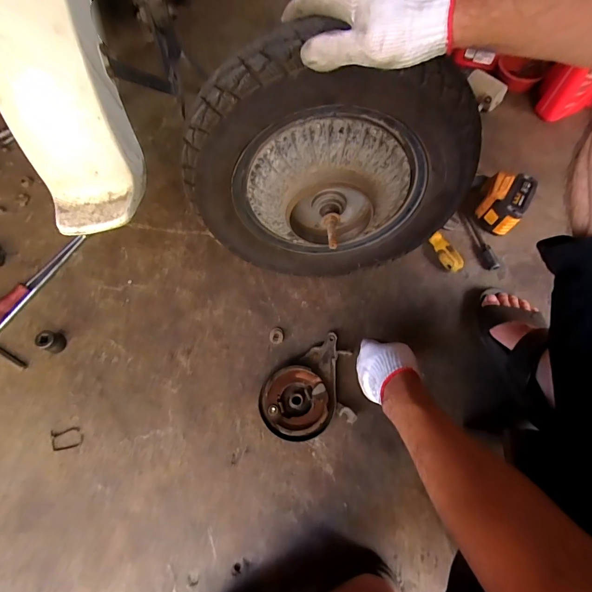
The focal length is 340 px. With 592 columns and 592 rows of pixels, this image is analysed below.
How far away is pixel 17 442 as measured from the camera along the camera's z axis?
55.5 cm

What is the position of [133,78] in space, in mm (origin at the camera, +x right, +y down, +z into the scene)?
(-189, -254, 400)

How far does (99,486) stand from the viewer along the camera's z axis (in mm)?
527

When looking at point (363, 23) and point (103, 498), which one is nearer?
point (363, 23)

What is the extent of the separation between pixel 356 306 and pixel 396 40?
17.17 inches

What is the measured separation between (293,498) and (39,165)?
0.539 meters

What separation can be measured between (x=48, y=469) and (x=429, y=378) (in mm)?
634

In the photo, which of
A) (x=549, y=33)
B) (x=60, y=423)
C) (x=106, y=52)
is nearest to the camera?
(x=549, y=33)

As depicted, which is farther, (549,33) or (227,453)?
(227,453)

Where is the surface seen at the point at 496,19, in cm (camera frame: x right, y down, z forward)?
(15.8, -21.7, 26.9)

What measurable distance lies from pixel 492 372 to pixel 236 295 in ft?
1.555

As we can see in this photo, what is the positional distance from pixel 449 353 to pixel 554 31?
46.2 cm

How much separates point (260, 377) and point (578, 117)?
3.236 ft

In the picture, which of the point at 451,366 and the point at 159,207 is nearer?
the point at 451,366

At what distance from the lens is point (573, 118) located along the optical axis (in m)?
0.853

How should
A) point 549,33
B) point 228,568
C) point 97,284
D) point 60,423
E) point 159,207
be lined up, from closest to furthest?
point 549,33
point 228,568
point 60,423
point 97,284
point 159,207

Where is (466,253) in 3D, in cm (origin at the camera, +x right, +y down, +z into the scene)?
(34.5, -8.5, 69.5)

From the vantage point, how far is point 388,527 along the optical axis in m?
0.502

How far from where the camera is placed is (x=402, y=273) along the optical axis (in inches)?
27.35

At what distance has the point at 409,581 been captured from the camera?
1.549ft

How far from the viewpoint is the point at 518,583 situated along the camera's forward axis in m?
0.191

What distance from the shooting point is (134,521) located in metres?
0.502

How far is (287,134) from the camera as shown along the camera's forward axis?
41.0cm
